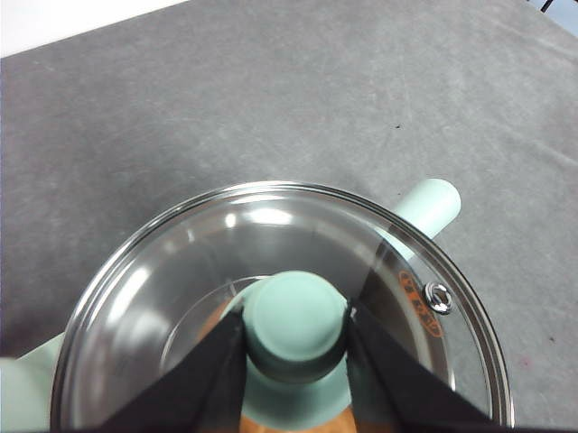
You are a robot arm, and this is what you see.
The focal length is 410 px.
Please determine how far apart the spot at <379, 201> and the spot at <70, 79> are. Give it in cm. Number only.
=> 32.9
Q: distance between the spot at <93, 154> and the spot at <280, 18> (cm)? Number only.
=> 28.8
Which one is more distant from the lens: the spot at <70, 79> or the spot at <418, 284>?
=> spot at <70, 79>
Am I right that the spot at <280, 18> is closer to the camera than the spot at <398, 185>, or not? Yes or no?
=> no
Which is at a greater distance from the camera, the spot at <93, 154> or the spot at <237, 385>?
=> spot at <93, 154>
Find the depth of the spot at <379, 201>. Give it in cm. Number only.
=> 39.8
